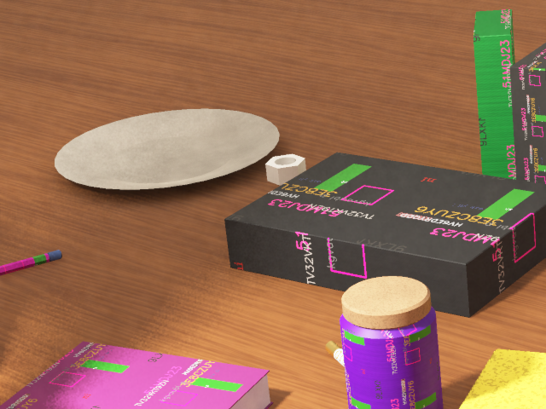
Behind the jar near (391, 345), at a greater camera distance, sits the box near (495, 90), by 0.5m.
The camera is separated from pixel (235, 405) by 1.4m.
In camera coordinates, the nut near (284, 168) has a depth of 1.9m.
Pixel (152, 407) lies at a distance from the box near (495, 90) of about 0.6m.
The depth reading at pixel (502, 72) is 1.8m.
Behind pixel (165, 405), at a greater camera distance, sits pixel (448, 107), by 0.7m.
